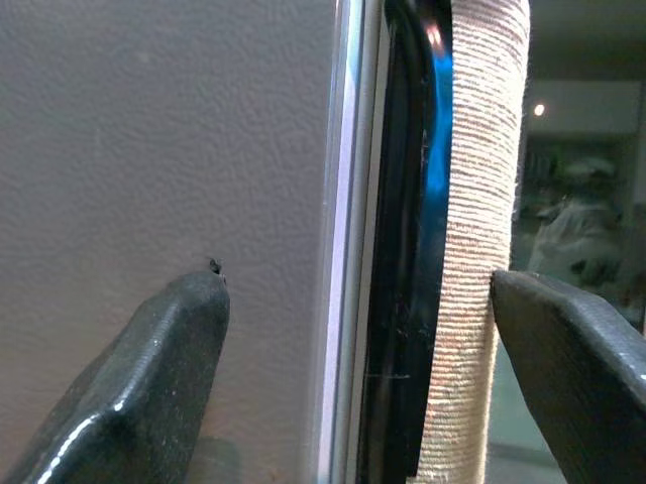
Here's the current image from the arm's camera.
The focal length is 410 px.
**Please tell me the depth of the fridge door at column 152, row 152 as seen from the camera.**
The range from the camera to the fridge door at column 152, row 152 is 103mm.

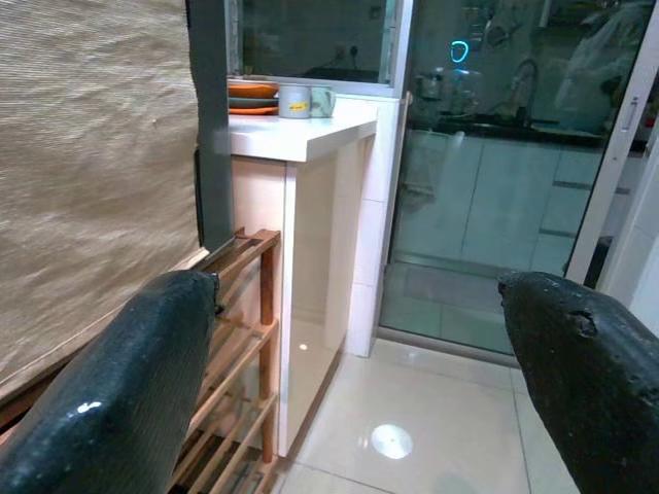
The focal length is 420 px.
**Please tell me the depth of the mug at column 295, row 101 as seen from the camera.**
The range from the camera to the mug at column 295, row 101 is 962mm.

